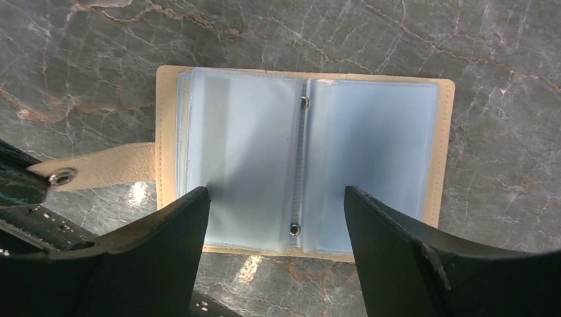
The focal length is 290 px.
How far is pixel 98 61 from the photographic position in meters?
0.15

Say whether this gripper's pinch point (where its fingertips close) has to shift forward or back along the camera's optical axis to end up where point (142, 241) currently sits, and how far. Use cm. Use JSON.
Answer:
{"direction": "back", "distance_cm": 7.1}

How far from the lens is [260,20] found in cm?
15.3

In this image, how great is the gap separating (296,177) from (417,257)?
0.290 ft

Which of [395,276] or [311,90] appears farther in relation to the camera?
[311,90]

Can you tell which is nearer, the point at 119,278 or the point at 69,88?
the point at 119,278

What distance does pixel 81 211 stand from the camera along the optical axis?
16.5 centimetres

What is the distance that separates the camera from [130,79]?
15.6 cm

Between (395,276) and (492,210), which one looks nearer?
(395,276)

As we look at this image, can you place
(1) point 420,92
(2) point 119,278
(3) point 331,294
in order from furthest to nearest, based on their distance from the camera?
(3) point 331,294
(1) point 420,92
(2) point 119,278

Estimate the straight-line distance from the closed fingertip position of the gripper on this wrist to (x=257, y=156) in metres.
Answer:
0.02

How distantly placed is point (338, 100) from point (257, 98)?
4.3 centimetres

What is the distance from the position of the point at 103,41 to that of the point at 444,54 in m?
0.19

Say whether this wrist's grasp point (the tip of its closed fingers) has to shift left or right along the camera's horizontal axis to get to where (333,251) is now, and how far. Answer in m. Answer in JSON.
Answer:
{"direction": "right", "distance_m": 0.032}

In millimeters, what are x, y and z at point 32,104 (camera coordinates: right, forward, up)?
(-137, 157, 31)

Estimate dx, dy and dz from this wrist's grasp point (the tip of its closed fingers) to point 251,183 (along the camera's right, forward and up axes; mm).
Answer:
(-14, 4, 4)

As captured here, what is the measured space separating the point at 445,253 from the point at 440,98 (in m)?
0.12

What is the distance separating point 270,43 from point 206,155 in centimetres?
6.9

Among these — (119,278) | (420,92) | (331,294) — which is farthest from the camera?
(331,294)

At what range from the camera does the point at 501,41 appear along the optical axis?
155 millimetres

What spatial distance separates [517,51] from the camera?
156mm

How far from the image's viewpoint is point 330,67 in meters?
0.16

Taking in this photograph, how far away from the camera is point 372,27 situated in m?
0.15

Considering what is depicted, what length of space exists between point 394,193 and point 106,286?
140 millimetres

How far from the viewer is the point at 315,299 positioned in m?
0.17

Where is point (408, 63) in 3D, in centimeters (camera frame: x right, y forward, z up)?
(7.1, 15.6, 5.3)

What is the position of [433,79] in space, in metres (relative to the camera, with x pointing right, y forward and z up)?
(0.086, 0.157, 0.044)
